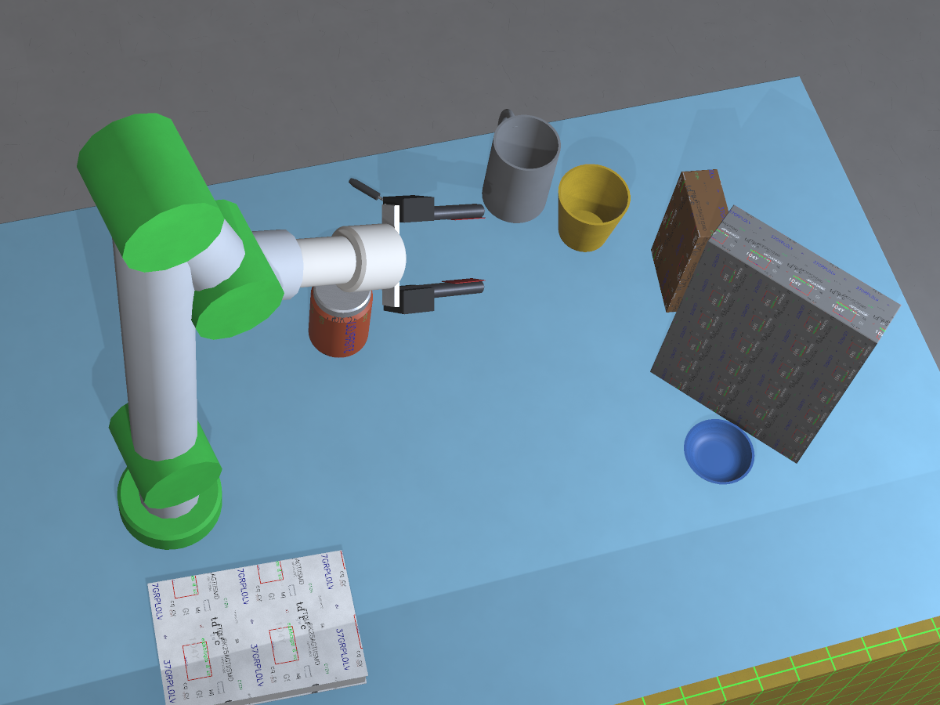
[request] Am I right that the plug at pixel x=365, y=189 is closer to the camera than point x=721, y=81, or not?
A) Yes
B) No
[reply] A
[request] Check which of the box at pixel x=687, y=231 and point x=936, y=139 is farther from the camera.
A) the box at pixel x=687, y=231
B) point x=936, y=139
[reply] B
[request] how far away is the cup at pixel x=591, y=206 from the camera in this shot
A) 3.7m
B) 2.1m
[reply] B
[request] Which is the far one, point x=9, y=154 or point x=496, y=142?
A) point x=9, y=154
B) point x=496, y=142
[reply] A
